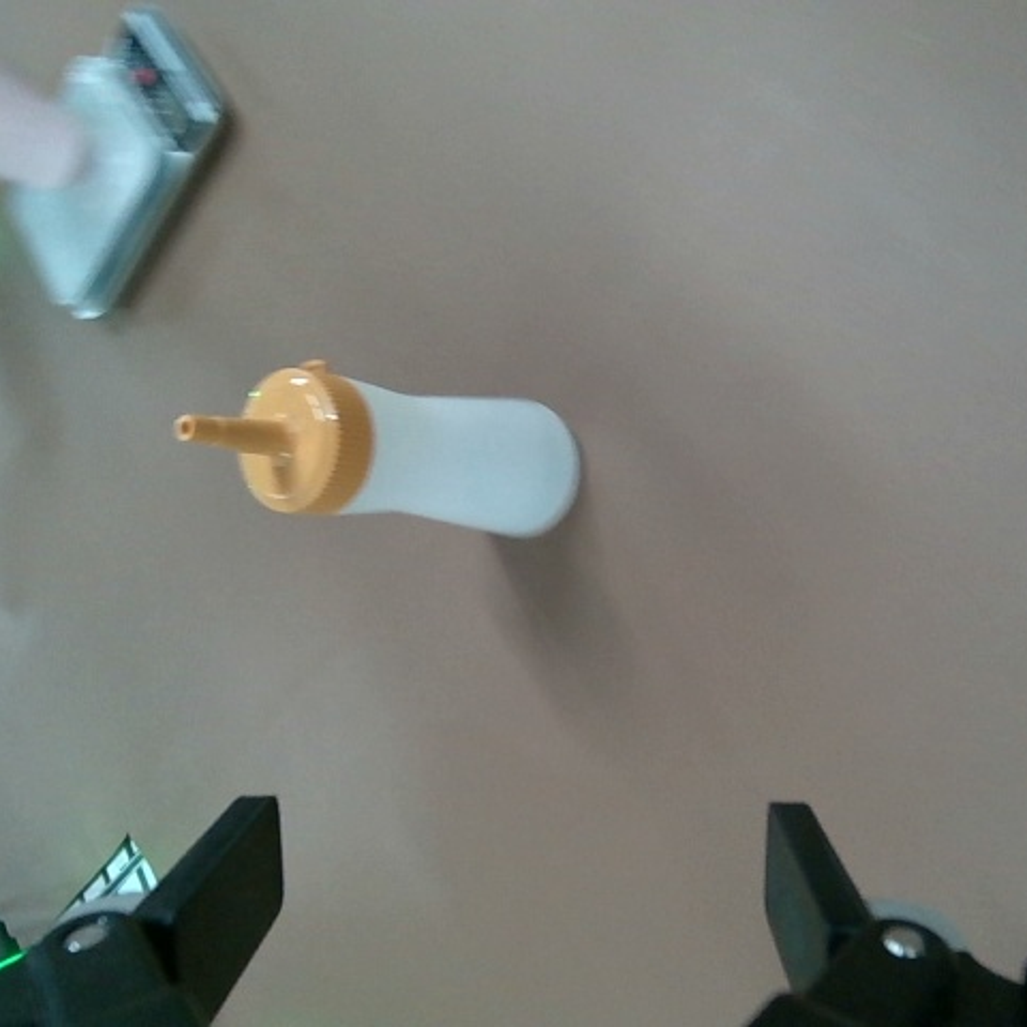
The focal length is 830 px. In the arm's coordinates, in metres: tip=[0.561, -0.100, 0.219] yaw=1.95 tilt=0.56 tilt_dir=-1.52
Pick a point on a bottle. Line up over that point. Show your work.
Bottle: pixel (330, 443)
Going straight down, the gripper lands at: (819, 679)
Offset right in the image ≈ -0.127 m
Offset up in the image ≈ 0.094 m
Image right, in the arm's axes = (cos(yaw), sin(yaw)) = (cos(1.95), sin(1.95)) = (-0.370, 0.929)
Image up, in the arm's axes = (-sin(yaw), cos(yaw)) = (-0.929, -0.370)
Move = offset right × image right + offset up × image up = -0.127 × (-0.370, 0.929) + 0.094 × (-0.929, -0.370) = (-0.040, -0.153) m
Goal = tip + move = (0.561, -0.100) + (-0.040, -0.153) = (0.521, -0.253) m
Length of the move = √((-0.040)² + (-0.153)²) = 0.158 m
Lined up already (within 0.02 m)? 0.158 ≥ 0.02, so no
